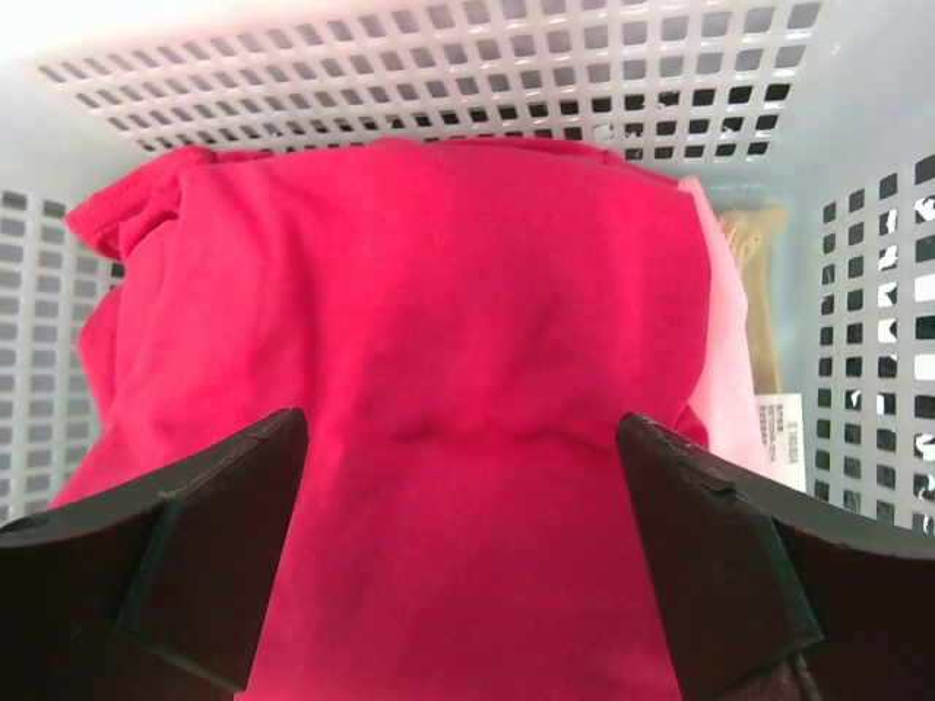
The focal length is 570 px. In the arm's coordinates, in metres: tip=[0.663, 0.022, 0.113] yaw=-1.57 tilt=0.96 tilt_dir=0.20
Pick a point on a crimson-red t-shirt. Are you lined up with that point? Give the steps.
Crimson-red t-shirt: pixel (439, 365)
Going straight down, the gripper lands at: (482, 425)
Offset right in the image ≈ -0.013 m
Offset up in the image ≈ 0.017 m
Image right, in the arm's axes = (cos(yaw), sin(yaw)) = (cos(-1.57), sin(-1.57)) = (0.001, -1.000)
Image up, in the arm's axes = (-sin(yaw), cos(yaw)) = (1.000, 0.001)
Move = offset right × image right + offset up × image up = -0.013 × (0.001, -1.000) + 0.017 × (1.000, 0.001) = (0.017, 0.013) m
Goal = tip + move = (0.663, 0.022) + (0.017, 0.013) = (0.680, 0.035) m
Distance to move = √(0.017² + 0.013²) = 0.021 m
Lined up (within 0.02 m)? 0.021 ≥ 0.02, so no
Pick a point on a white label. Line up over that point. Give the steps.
White label: pixel (782, 435)
Going straight down, the gripper lands at: (482, 425)
Offset right in the image ≈ 0.087 m
Offset up in the image ≈ -0.003 m
Image right, in the arm's axes = (cos(yaw), sin(yaw)) = (cos(-1.57), sin(-1.57)) = (0.001, -1.000)
Image up, in the arm's axes = (-sin(yaw), cos(yaw)) = (1.000, 0.001)
Move = offset right × image right + offset up × image up = 0.087 × (0.001, -1.000) + (-0.003) × (1.000, 0.001) = (-0.003, -0.087) m
Goal = tip + move = (0.663, 0.022) + (-0.003, -0.087) = (0.660, -0.065) m
Distance to move = √((-0.003)² + (-0.087)²) = 0.087 m
Lined up to begin with (within 0.02 m)? 0.087 ≥ 0.02, so no
